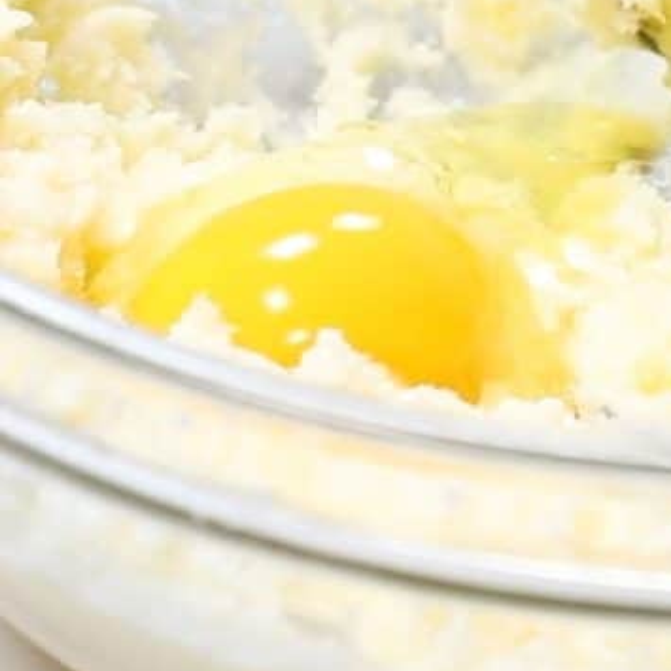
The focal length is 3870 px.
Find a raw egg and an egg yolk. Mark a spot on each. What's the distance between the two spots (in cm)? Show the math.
Raw egg: at (384, 242), depth ≈ 42.8 cm
Egg yolk: at (339, 282), depth ≈ 42.1 cm
Difference across the image ≈ 0.6 cm
Depth difference = 42.8 - 42.1 = 0.7 cm
Distance = √(difference across the image² + depth difference²) = √(0.6² + 0.7²) = 0.9 cm
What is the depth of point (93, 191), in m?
0.44
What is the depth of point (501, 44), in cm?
50.6
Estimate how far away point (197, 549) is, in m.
0.35
